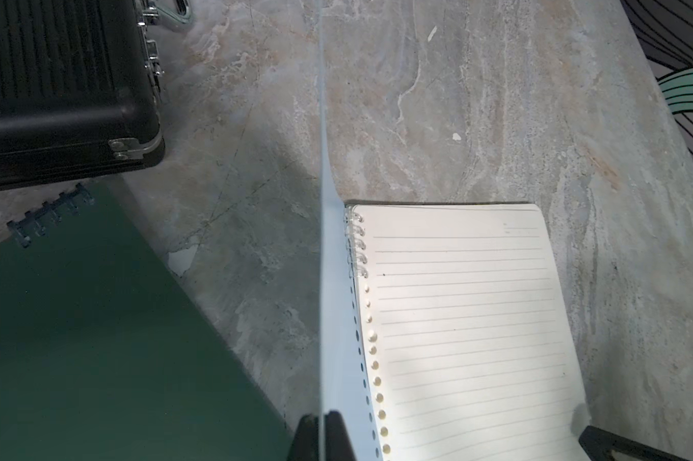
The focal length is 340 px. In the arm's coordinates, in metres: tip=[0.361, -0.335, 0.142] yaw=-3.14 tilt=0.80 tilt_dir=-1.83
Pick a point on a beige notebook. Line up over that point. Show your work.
Beige notebook: at (475, 378)
Going straight down, the gripper lands at: (268, 378)
Error right in the image ~ 0.149 m
Error up in the image ~ -0.003 m
Image right, in the arm's axes = (cos(yaw), sin(yaw)) = (cos(-3.14), sin(-3.14)) = (-1.000, -0.002)
Image up, in the arm's axes = (-sin(yaw), cos(yaw)) = (0.002, -1.000)
Move = error right * image right + error up * image up = 0.149 * (-1.000, -0.002) + (-0.003) * (0.002, -1.000) = (-0.149, 0.003) m
Goal = tip + move = (0.361, -0.335) + (-0.149, 0.003) = (0.212, -0.332) m
Length of the move = sqrt((-0.149)**2 + 0.003**2) = 0.149 m
Lined up before moving (within 0.02 m)? 0.149 >= 0.02, so no
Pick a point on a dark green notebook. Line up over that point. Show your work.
Dark green notebook: at (47, 397)
Going straight down, the gripper lands at: (268, 378)
Error right in the image ~ -0.117 m
Error up in the image ~ -0.006 m
Image right, in the arm's axes = (cos(yaw), sin(yaw)) = (cos(-3.14), sin(-3.14)) = (-1.000, -0.002)
Image up, in the arm's axes = (-sin(yaw), cos(yaw)) = (0.002, -1.000)
Move = error right * image right + error up * image up = -0.117 * (-1.000, -0.002) + (-0.006) * (0.002, -1.000) = (0.117, 0.006) m
Goal = tip + move = (0.361, -0.335) + (0.117, 0.006) = (0.478, -0.329) m
Length of the move = sqrt(0.117**2 + 0.006**2) = 0.117 m
Lined up before moving (within 0.02 m)? 0.117 >= 0.02, so no
